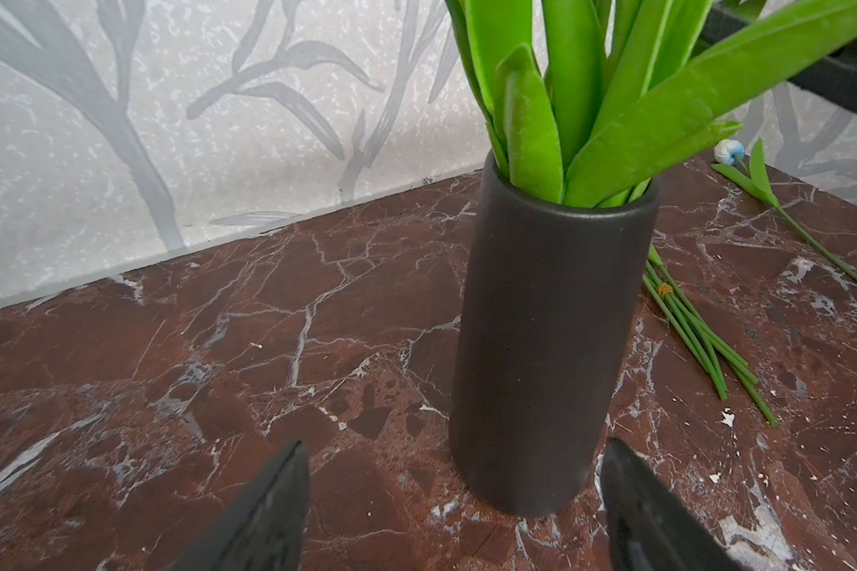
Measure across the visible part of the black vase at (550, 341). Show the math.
Real size ≈ 7.9 cm
Edges: (460, 327), (624, 353)
Size in the image = √((624 - 460)² + (353 - 327)²) = 166 px
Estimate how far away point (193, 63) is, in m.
0.42
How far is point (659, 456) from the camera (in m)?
0.30
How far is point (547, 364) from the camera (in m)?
0.19
